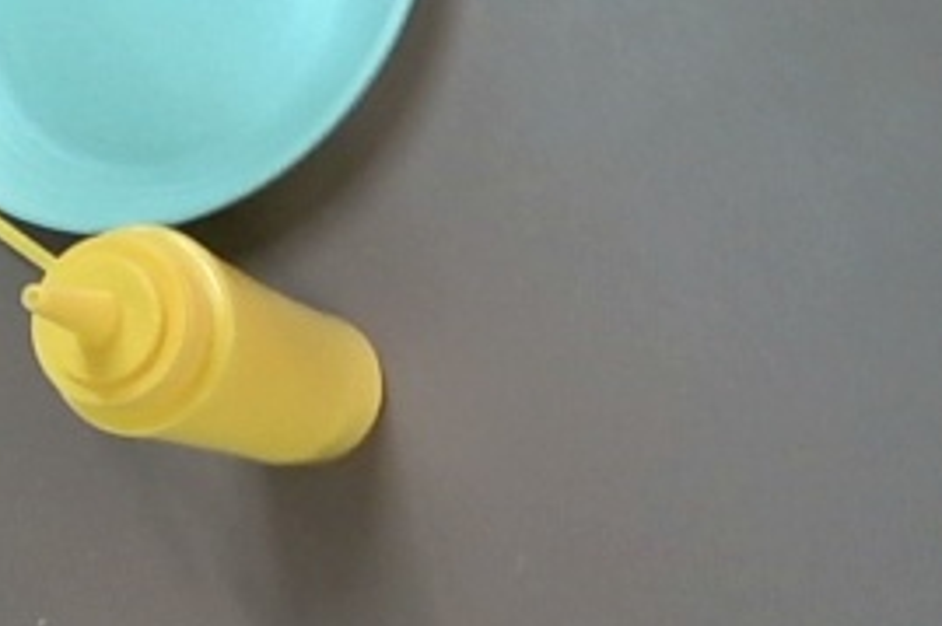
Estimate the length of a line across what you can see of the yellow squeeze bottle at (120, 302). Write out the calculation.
True span ≈ 4.4 cm
Endpoints: (83, 417), (145, 227)
Span in the image = √((145 - 83)² + (417 - 227)²) = 200 px
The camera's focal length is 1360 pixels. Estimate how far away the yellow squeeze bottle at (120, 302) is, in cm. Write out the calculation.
Depth = focal length · true span / span in the image = 1360 · 4.4 / 200 = 29.9 cm
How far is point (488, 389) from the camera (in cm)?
41.0
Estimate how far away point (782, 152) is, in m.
0.386
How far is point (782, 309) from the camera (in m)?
0.382
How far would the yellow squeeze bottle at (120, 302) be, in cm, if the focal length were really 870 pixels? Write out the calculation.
Depth = focal length · true span / span in the image = 870 · 4.4 / 200 = 19.1 cm
